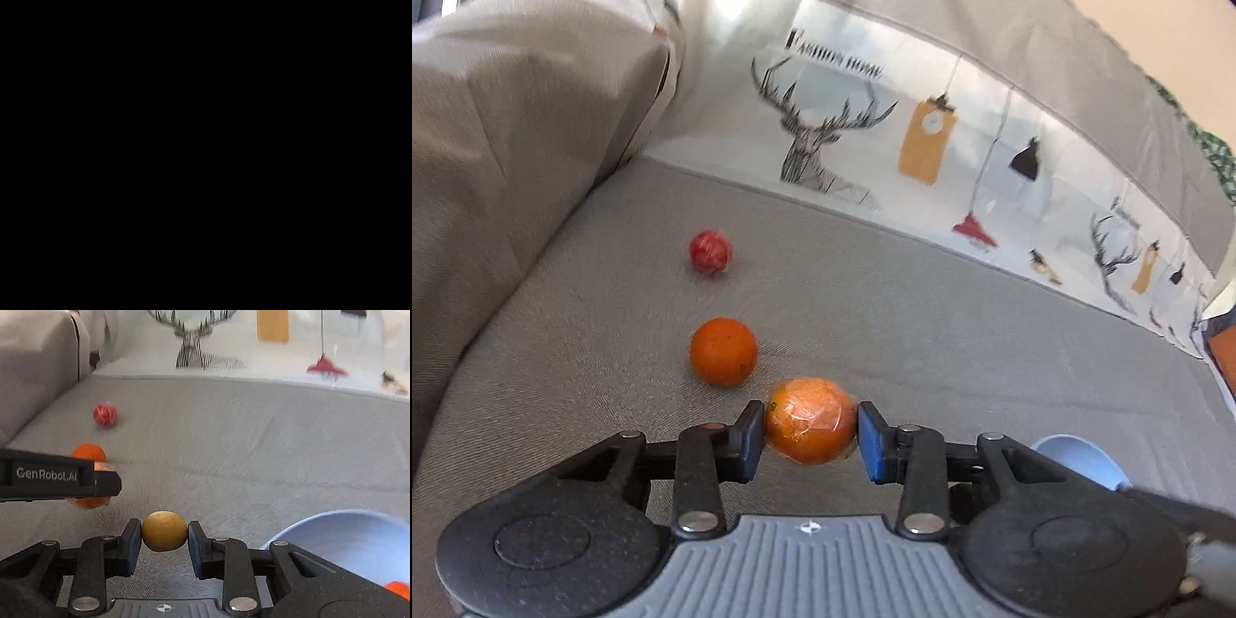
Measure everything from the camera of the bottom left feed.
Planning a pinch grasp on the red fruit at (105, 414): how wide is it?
31 mm
